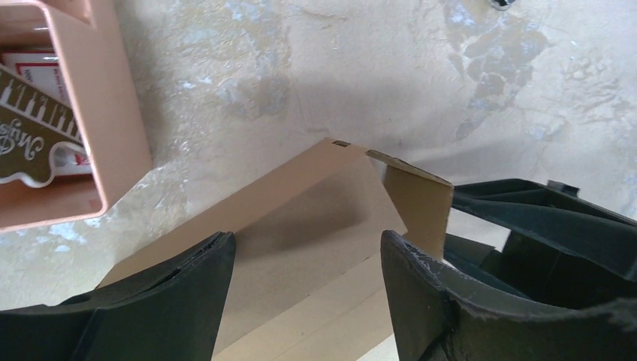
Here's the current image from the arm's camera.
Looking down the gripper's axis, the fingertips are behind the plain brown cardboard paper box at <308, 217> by 0.013 m.
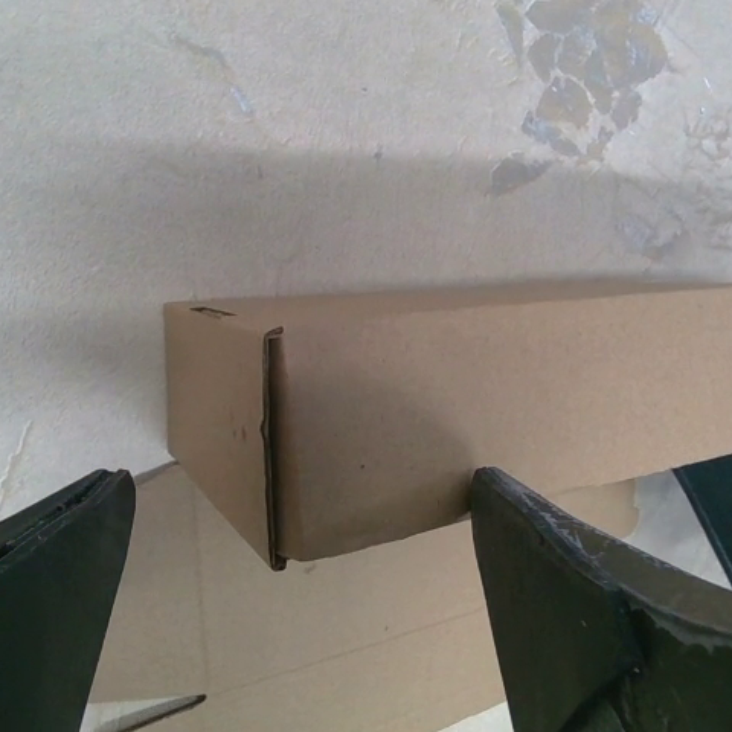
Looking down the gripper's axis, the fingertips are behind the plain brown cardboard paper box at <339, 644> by 0.014 m.
